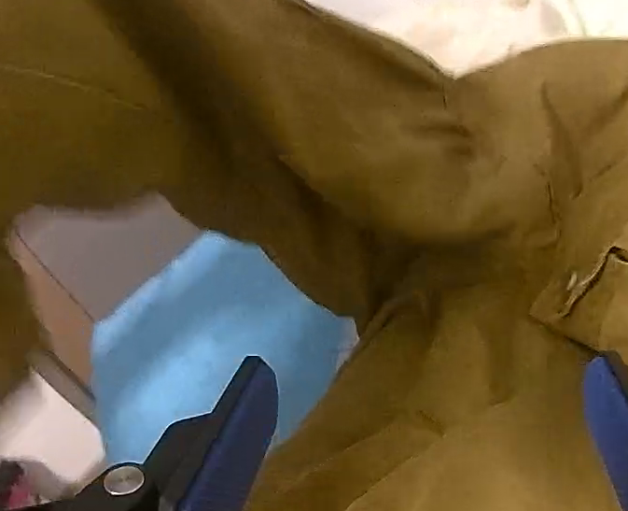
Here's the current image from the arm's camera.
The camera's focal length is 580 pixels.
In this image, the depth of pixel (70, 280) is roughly 1415 millimetres.
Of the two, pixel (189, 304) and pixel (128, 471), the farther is pixel (189, 304).
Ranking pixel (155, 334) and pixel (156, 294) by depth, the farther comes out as pixel (156, 294).
